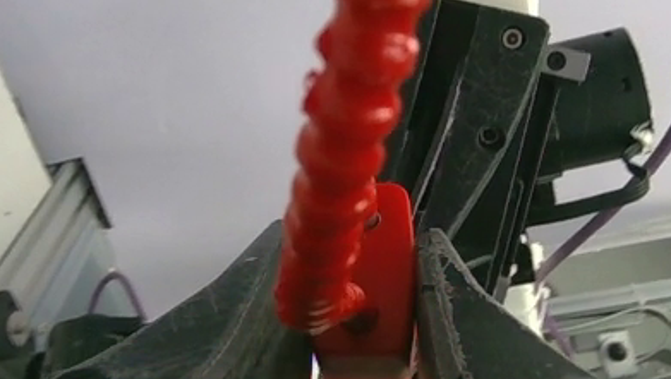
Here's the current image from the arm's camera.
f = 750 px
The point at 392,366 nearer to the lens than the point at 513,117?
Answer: Yes
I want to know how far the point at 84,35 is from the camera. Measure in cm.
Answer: Estimated at 75.0 centimetres.
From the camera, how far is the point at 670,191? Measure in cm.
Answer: Somewhere near 93.0 centimetres.
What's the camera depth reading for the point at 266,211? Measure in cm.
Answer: The camera is 87.3 centimetres from the point at 266,211.
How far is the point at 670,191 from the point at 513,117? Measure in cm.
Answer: Best guess: 81.2 centimetres.
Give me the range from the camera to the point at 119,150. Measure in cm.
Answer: The point at 119,150 sits about 82.6 centimetres away.
